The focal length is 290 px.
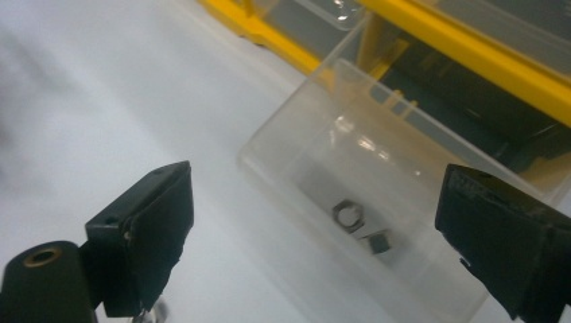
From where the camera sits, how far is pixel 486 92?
0.666 feet

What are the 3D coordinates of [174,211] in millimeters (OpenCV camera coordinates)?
(-30, 14, 79)

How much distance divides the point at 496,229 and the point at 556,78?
0.090m

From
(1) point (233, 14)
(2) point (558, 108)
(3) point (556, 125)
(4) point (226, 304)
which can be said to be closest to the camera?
(2) point (558, 108)

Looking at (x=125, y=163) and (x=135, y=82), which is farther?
(x=135, y=82)

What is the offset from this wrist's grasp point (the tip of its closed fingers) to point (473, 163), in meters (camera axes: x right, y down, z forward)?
(0.083, -0.005, 0.030)

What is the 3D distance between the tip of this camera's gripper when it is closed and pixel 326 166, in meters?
0.131

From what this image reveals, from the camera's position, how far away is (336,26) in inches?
6.88

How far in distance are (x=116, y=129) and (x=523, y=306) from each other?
304mm

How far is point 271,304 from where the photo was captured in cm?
21.3

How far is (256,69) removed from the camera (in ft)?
0.915

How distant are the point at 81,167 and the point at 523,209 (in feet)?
1.026

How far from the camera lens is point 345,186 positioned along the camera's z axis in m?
0.234

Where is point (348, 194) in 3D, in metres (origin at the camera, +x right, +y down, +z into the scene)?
(0.050, 0.026, 0.232)

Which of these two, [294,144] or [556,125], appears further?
[294,144]

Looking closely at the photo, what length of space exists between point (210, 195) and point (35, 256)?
7.31 inches

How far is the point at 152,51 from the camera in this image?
0.299 m

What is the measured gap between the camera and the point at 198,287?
22.2 cm

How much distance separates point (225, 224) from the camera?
0.235m

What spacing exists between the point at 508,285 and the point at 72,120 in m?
0.345

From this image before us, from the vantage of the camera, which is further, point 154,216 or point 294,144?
point 294,144

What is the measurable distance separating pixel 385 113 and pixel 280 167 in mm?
102

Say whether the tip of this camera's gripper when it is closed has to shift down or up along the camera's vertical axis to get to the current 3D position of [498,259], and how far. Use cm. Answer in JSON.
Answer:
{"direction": "down", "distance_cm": 1.7}

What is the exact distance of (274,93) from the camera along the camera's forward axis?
0.268 metres

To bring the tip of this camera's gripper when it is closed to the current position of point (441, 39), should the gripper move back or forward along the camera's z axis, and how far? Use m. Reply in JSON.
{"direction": "forward", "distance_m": 0.024}

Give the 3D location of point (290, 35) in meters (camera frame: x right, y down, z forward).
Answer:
(0.004, -0.108, 0.250)

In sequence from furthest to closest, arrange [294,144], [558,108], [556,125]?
1. [294,144]
2. [556,125]
3. [558,108]
